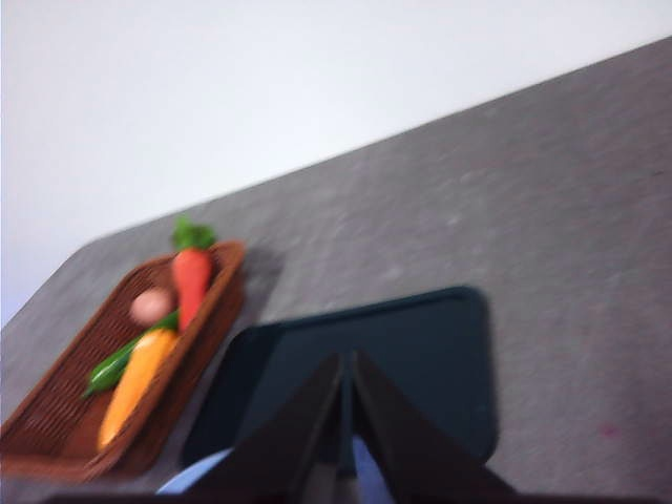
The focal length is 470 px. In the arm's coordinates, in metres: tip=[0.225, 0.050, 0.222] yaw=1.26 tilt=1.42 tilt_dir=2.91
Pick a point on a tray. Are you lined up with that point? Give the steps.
Tray: at (420, 357)
Where the gripper would land if lowered vertically: below the image
Error right in the image ≈ -0.030 m
Error up in the image ≈ 0.191 m
Image right, in the arm's axes = (cos(yaw), sin(yaw)) = (cos(1.26), sin(1.26)) = (0.306, 0.952)
Image up, in the arm's axes = (-sin(yaw), cos(yaw)) = (-0.952, 0.306)
Move = error right * image right + error up * image up = -0.030 * (0.306, 0.952) + 0.191 * (-0.952, 0.306) = (-0.191, 0.030) m
New position = tip + move = (0.225, 0.050) + (-0.191, 0.030) = (0.034, 0.080) m
Distance to move = sqrt((-0.191)^2 + 0.030^2) = 0.193 m
Lined up (within 0.02 m)? 0.193 >= 0.02, so no
